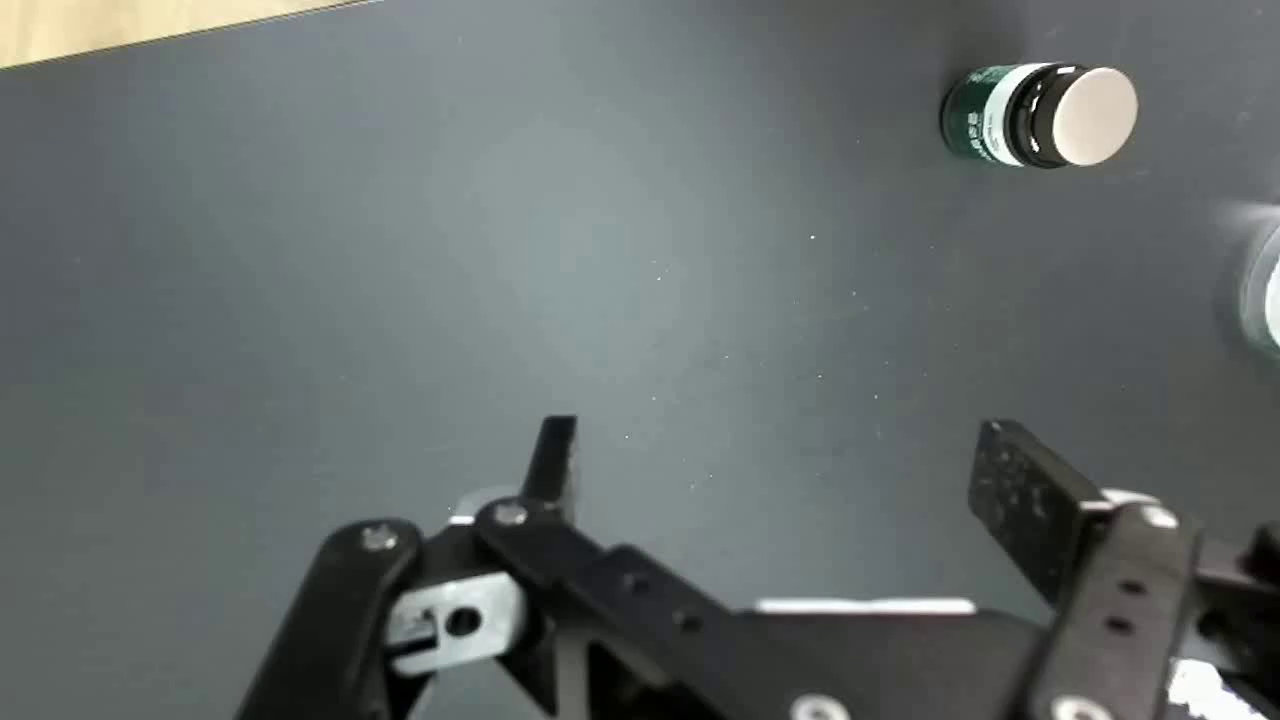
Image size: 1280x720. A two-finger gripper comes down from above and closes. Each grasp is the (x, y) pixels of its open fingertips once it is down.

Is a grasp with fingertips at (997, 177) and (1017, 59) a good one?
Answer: No

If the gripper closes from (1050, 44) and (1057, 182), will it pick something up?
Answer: Yes

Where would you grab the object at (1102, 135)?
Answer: [[1042, 183], [1071, 45]]

